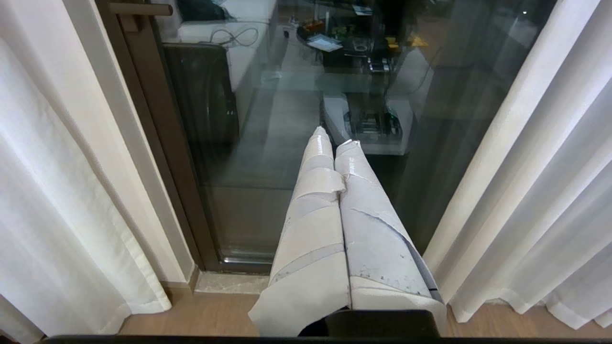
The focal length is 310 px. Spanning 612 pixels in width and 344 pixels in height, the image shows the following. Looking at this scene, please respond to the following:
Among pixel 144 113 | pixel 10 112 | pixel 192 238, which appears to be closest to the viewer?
pixel 10 112

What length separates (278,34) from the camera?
2.124 ft

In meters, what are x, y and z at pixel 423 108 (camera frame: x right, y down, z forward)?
(0.282, -0.167, 0.746)

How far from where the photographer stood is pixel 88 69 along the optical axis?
1.939 ft

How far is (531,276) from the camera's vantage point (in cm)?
105.7

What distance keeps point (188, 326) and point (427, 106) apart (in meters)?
1.156

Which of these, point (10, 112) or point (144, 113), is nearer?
point (10, 112)

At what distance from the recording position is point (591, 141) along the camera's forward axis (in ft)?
2.015

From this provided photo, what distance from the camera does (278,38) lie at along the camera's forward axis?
0.653 metres

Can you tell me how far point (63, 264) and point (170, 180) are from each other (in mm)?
351

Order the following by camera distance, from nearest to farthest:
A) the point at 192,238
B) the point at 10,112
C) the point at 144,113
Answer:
the point at 10,112, the point at 144,113, the point at 192,238

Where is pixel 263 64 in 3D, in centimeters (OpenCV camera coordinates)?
(-9.8, -25.5, 69.6)

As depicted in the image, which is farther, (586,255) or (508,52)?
(586,255)

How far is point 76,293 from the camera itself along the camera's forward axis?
2.931 ft

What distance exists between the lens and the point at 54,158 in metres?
0.631

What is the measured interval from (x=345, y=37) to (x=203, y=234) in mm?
867

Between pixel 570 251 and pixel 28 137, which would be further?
pixel 570 251

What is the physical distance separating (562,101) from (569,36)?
119mm

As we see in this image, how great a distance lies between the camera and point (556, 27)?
468 millimetres

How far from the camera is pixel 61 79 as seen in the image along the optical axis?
59.9 cm

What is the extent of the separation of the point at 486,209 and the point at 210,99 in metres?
0.745

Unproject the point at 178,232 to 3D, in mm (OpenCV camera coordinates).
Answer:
(-466, 201, 1116)

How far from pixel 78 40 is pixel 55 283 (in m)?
0.650
